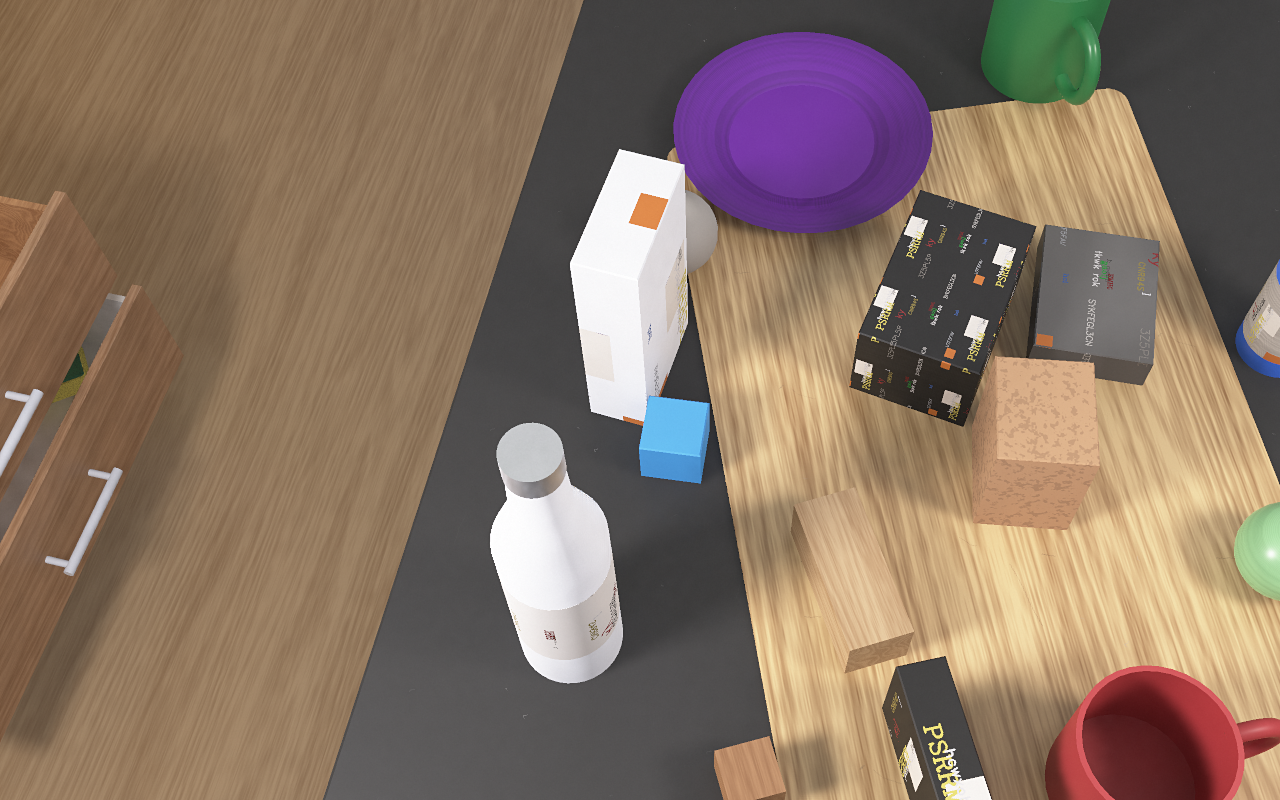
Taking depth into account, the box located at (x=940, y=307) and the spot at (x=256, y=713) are 1159 millimeters apart.
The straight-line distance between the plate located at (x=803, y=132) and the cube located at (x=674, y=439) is 277 millimeters.
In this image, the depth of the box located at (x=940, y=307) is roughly 872 millimeters.
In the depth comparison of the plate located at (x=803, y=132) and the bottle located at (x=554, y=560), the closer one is the bottle.
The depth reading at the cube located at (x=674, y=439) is 869 millimeters.
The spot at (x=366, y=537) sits 1846 millimeters from the camera.
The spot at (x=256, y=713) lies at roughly 1737 millimeters from the camera.
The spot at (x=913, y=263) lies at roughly 888 millimeters from the camera.
